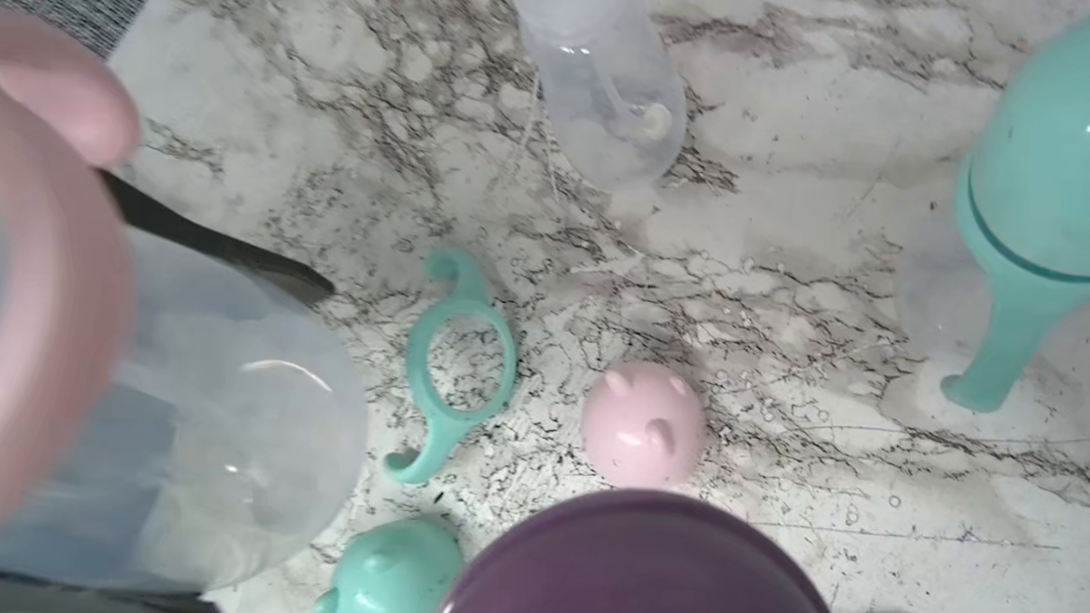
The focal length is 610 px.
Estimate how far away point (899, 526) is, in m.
0.311
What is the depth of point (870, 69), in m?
0.367
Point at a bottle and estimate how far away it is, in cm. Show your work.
Position in the image: (611, 83)
Edge pixels: (537, 70), (652, 25)
Size in the image = √((652 − 537)² + (70 − 25)²) = 123 px
Real size ≈ 5.9 cm
Depth = focal length × real size ÷ size in the image = 610 × 5.9 ÷ 123 = 29.3 cm
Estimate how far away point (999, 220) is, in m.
0.200
